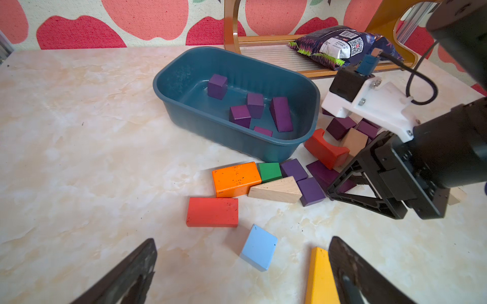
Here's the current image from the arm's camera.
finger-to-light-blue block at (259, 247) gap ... 9 centimeters
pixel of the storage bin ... (200, 126)
